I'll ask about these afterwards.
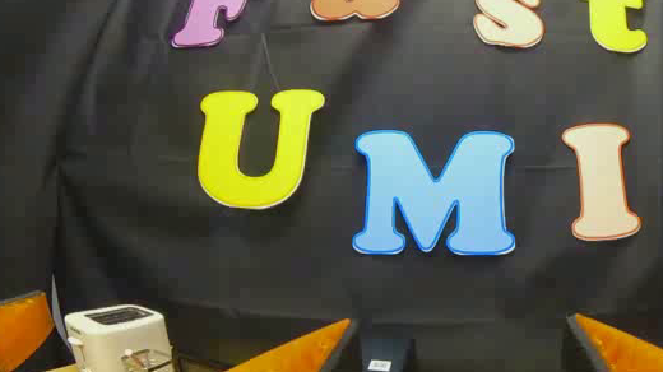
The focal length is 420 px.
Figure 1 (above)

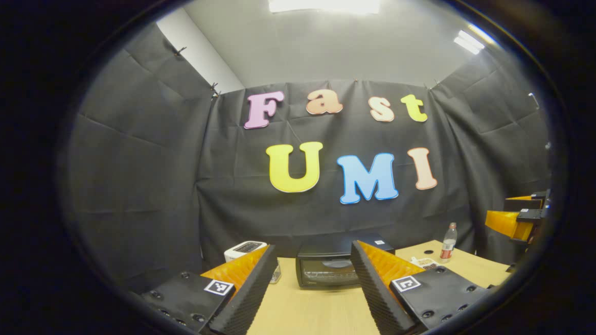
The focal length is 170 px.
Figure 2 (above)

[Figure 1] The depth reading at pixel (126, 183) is 100.1 centimeters.
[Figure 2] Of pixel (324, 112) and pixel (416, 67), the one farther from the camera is pixel (416, 67).
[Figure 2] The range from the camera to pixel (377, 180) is 89.8 centimeters.
